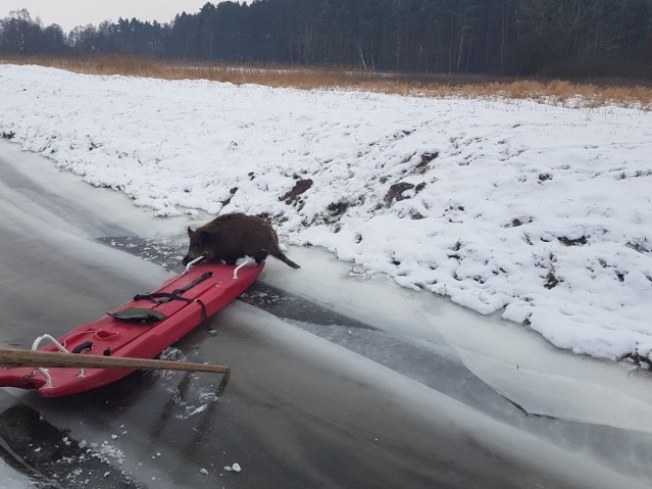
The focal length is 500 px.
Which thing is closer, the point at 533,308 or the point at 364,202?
the point at 533,308

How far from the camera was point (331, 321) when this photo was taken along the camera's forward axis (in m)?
5.40

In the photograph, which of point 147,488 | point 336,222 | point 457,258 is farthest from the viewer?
point 336,222

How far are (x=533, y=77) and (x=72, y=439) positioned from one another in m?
36.8

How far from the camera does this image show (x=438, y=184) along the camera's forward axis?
7690 mm

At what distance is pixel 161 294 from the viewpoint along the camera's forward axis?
17.0 ft

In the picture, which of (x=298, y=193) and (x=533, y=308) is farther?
(x=298, y=193)

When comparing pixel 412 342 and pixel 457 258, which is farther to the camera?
pixel 457 258

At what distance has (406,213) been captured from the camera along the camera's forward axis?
742 cm

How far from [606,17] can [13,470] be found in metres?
53.4

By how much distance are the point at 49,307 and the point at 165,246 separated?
7.03ft

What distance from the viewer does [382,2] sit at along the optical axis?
56.4 m

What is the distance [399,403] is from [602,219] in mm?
3671

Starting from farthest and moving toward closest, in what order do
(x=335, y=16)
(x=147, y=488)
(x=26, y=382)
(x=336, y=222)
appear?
1. (x=335, y=16)
2. (x=336, y=222)
3. (x=26, y=382)
4. (x=147, y=488)

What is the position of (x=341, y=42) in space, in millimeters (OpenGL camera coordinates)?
(1702, 23017, -57052)

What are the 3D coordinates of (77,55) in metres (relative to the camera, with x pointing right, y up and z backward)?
(-19.54, 14.82, -38.17)

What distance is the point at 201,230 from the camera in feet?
20.8

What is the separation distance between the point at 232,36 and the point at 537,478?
81798 millimetres

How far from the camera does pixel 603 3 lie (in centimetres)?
4385

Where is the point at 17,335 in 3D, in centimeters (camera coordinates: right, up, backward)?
(-303, -89, -475)

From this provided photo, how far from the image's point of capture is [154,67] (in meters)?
24.6

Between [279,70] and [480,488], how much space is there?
30.1 meters

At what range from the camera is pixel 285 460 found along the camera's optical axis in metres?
3.39
